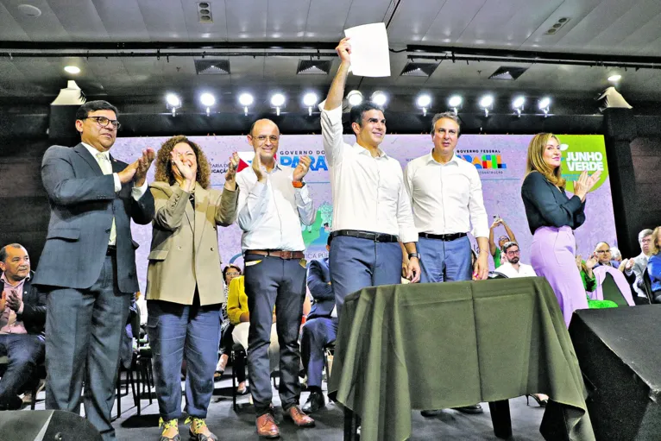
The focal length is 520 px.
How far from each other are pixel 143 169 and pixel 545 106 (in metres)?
7.16

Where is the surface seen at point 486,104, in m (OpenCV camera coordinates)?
(2.41, -1.79, 8.01)

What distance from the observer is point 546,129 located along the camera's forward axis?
785 cm

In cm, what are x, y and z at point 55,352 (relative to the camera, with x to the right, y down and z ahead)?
(-115, 55, 217)

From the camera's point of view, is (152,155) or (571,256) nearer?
(152,155)

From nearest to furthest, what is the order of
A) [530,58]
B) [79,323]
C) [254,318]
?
[79,323], [254,318], [530,58]

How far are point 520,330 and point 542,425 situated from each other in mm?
552

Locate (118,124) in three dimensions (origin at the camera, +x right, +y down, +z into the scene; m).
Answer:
(-1.07, -0.48, 2.61)

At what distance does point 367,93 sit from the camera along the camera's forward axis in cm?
814

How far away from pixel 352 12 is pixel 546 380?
5.27 m

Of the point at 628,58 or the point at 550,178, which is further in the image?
the point at 628,58

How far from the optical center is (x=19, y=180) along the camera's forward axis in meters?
7.55

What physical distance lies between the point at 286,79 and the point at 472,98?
10.3 ft

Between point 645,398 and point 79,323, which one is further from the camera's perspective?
point 79,323

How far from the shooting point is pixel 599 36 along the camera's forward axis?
689 centimetres

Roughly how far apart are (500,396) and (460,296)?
1.13ft

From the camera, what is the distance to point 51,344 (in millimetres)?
2174

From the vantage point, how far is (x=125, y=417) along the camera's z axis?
11.3 ft

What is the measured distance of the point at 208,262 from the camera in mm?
2586

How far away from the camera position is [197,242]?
258cm

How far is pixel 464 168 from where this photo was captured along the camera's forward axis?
10.3 ft

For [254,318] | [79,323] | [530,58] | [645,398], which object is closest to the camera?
[645,398]

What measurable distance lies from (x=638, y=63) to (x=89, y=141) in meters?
7.87
